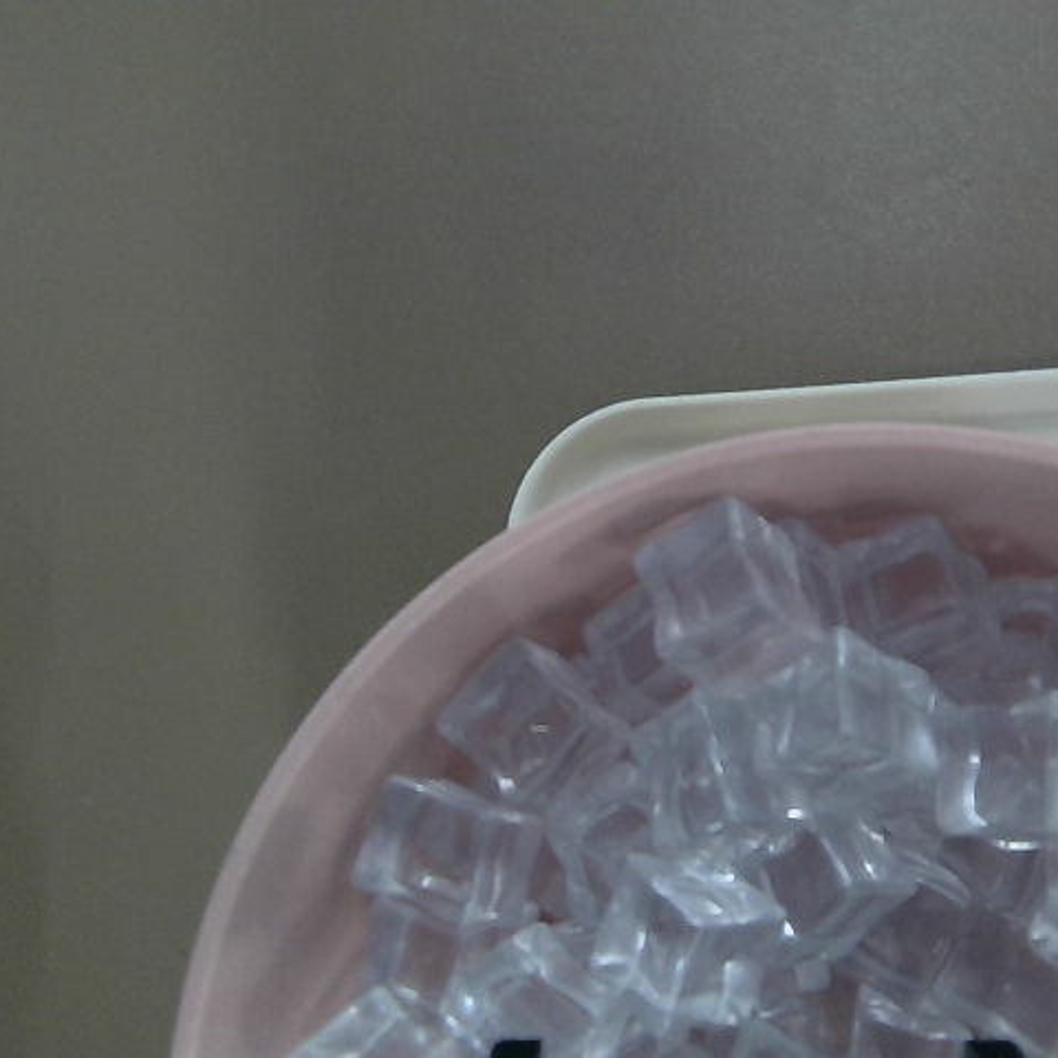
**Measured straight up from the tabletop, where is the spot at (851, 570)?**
6.7 cm

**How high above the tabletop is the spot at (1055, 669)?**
6.3 cm

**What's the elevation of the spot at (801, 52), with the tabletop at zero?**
0.0 cm

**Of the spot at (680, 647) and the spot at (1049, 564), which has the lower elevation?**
The spot at (1049, 564)

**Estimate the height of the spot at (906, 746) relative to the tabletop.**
7.6 cm

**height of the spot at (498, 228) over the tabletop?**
0.0 cm

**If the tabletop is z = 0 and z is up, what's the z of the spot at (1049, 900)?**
6.0 cm

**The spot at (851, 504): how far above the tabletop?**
7.6 cm

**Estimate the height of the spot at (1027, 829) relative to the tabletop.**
7.5 cm

